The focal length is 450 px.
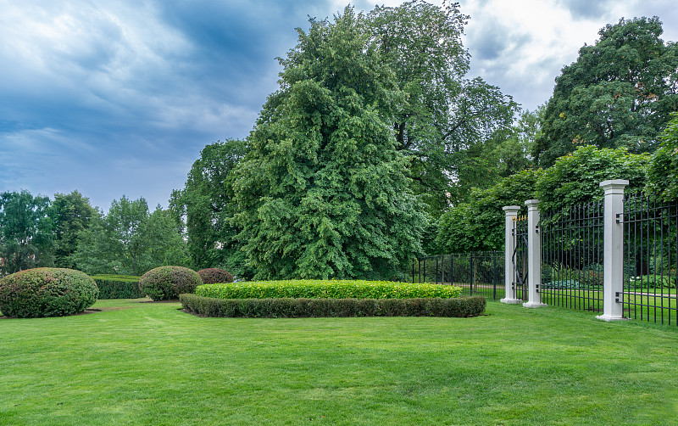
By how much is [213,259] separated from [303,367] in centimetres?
2376

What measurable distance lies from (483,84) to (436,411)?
24.9 m

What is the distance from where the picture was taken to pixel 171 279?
59.3 feet

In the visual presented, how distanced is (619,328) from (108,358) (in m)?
8.59

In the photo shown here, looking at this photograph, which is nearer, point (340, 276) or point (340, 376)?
point (340, 376)

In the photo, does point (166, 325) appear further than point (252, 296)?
No

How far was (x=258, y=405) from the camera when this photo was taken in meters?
4.20

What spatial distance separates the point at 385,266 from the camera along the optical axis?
770 inches

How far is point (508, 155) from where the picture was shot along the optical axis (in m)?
35.7

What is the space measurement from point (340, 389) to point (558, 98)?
29865 millimetres

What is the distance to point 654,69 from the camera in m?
25.8

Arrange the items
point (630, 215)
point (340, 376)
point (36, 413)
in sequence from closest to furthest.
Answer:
point (36, 413)
point (340, 376)
point (630, 215)

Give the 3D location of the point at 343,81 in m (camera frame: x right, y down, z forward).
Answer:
(0.20, -5.53, 18.98)

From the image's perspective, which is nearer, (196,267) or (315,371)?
(315,371)

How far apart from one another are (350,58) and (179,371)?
1537 cm

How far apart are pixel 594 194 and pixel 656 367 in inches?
278

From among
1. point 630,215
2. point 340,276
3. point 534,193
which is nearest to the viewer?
point 630,215

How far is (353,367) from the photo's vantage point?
5449 mm

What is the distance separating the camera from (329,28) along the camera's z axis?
62.2 ft

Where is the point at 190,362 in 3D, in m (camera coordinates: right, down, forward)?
(-1.91, 1.92, 5.82)

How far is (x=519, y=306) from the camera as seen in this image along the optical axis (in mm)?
13266

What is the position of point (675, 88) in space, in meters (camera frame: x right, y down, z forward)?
(19.31, -7.13, 25.98)

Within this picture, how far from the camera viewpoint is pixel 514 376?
197 inches
